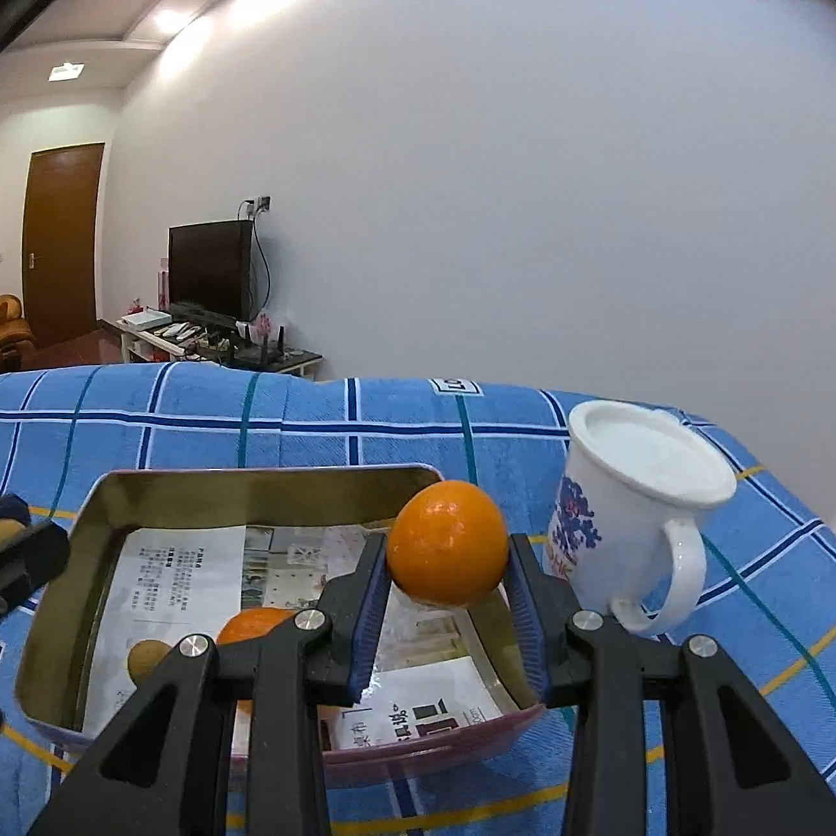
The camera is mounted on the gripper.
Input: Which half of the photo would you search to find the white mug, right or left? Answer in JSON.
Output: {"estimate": "right"}
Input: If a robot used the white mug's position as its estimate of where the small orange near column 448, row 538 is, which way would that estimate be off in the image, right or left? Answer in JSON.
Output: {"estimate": "right"}
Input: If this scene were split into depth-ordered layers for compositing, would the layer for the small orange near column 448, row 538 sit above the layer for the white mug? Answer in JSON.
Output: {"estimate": "yes"}
